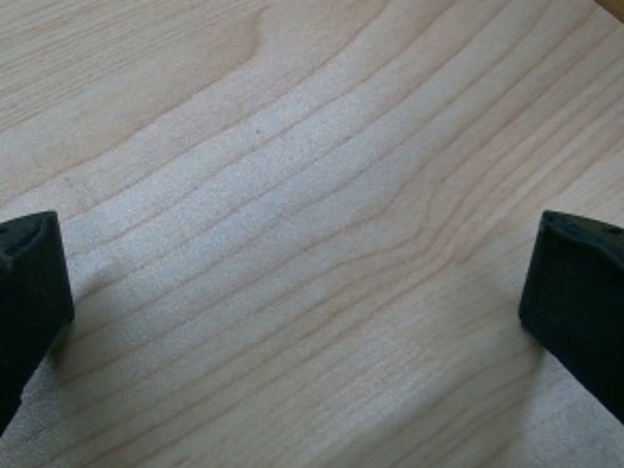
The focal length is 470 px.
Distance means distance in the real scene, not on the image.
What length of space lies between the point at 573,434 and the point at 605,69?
92 mm

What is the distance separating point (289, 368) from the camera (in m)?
0.091

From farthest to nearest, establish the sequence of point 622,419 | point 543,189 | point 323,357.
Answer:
1. point 543,189
2. point 323,357
3. point 622,419

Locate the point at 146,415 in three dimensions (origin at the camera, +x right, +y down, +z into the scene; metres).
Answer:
(-0.031, 0.034, 0.084)

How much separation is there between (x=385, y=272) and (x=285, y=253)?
0.022m

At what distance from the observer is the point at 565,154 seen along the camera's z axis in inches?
4.59

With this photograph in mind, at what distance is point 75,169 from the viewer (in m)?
0.103

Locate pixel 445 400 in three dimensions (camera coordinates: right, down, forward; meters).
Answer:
(0.025, 0.032, 0.091)

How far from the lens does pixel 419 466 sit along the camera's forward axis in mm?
86

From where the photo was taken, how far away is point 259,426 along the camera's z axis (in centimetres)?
8.6

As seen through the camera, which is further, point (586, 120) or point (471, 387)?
point (586, 120)

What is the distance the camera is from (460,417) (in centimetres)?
9.0

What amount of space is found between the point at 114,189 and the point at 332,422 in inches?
2.69

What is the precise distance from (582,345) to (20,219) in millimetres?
95

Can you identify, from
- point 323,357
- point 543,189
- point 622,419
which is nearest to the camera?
point 622,419

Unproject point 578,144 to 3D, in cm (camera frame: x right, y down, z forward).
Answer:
(6.3, -2.1, 11.8)

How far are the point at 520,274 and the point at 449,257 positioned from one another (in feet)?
0.049

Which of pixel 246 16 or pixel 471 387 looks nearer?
pixel 471 387

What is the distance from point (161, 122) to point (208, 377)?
0.201 ft

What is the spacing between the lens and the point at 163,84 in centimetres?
11.5

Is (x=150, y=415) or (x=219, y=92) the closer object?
(x=150, y=415)

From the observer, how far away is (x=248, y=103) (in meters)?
0.114

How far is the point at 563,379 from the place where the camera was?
95mm
